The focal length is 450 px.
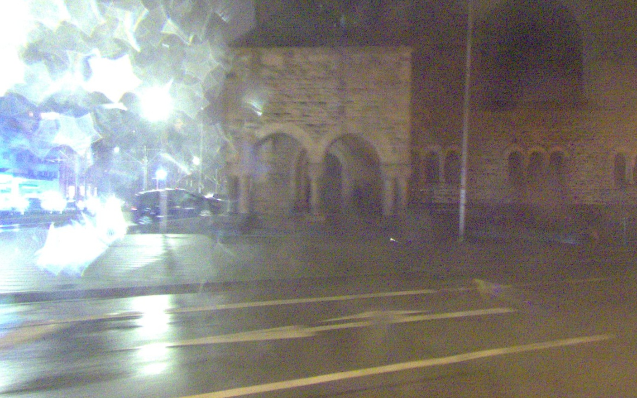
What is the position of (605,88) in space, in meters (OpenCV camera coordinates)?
(14.86, -5.51, 22.93)

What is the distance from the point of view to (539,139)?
23158 millimetres

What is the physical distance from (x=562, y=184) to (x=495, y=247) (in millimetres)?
13503

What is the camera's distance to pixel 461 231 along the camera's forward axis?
14.3 m

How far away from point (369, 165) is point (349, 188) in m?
1.48

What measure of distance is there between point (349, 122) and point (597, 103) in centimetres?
1490

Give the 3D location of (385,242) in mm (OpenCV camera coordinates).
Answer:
(1925, 1199, 12911)

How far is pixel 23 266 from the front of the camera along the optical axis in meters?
8.66

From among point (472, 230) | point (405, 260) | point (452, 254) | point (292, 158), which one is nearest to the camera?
point (405, 260)

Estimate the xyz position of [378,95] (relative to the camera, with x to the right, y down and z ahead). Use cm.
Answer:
(221, -368, 1646)

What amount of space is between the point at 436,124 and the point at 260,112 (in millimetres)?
10733

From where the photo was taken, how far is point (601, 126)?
901 inches

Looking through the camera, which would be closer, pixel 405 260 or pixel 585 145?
pixel 405 260

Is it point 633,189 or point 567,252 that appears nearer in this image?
point 567,252

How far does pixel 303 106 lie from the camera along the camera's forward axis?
1666 centimetres

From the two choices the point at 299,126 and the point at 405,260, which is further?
the point at 299,126

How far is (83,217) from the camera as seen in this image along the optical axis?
16.1 m

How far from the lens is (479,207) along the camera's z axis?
23187 millimetres

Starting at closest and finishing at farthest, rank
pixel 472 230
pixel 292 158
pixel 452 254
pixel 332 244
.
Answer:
pixel 452 254 < pixel 332 244 < pixel 472 230 < pixel 292 158

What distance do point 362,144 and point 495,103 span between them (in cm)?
760

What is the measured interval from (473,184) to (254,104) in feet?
41.4

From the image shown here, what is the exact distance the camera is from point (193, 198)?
20.1 meters

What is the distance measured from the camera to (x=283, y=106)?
16.7 meters
